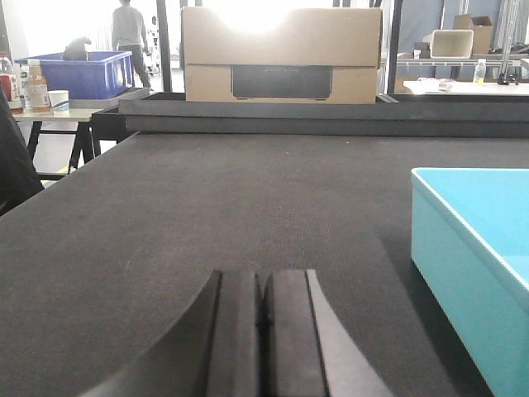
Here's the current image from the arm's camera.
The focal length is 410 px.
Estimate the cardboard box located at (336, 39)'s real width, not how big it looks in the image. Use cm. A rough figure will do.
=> 18 cm
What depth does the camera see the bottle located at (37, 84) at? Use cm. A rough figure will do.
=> 140 cm
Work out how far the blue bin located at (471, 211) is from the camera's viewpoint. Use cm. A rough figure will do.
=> 44 cm
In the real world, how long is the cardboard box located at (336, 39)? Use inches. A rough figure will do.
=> 18 in
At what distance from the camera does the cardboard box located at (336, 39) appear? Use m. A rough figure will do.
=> 0.95 m
